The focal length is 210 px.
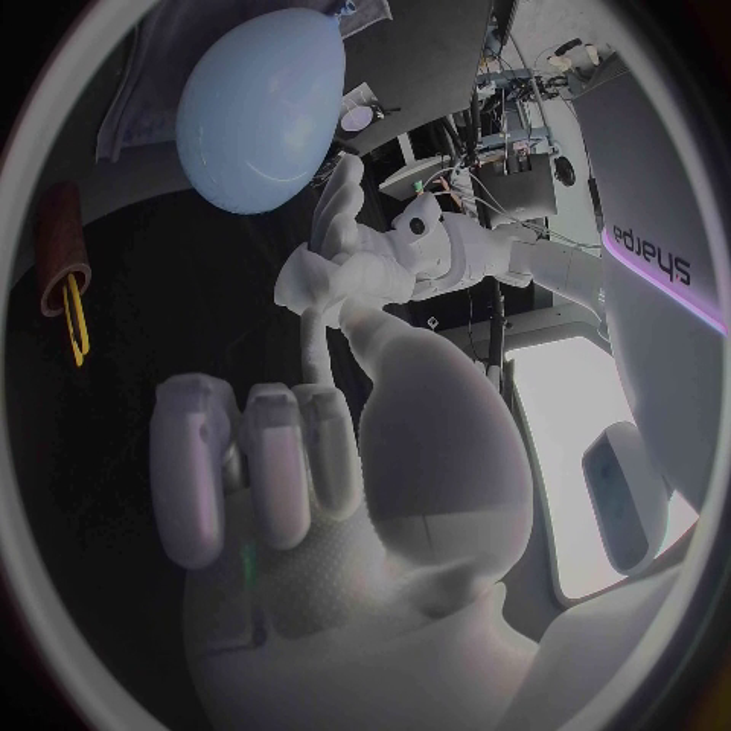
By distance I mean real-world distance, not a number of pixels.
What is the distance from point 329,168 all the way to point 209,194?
0.50 metres

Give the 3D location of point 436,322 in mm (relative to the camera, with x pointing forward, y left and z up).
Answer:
(2991, -1179, 525)

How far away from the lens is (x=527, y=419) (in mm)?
1309

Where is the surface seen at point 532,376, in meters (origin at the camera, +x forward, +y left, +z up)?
(1.543, -1.653, -0.096)

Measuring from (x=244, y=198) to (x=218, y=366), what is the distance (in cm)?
54.3

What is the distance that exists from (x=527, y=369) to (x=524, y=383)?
17.3 centimetres

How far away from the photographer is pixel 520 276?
1.179ft

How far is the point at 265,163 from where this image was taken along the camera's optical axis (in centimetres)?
14.1

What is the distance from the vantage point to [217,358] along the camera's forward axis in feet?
1.84

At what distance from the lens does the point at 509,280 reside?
1.246 feet

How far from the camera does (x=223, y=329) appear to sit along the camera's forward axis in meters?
0.58

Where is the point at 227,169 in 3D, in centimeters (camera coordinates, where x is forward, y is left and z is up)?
(13.1, 12.2, 14.4)

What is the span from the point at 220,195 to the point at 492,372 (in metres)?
0.69

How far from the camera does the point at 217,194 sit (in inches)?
5.77

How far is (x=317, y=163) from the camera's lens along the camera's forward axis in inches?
7.26

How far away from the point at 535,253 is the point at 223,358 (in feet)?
2.92

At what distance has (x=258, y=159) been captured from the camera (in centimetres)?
13.5
